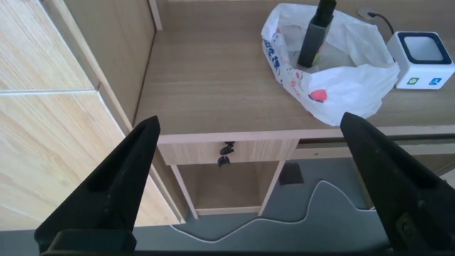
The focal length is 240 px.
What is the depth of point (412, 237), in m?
0.078
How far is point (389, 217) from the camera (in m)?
0.090
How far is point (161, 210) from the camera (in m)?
0.771
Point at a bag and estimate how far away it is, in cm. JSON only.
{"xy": [334, 78], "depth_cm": 37.1}
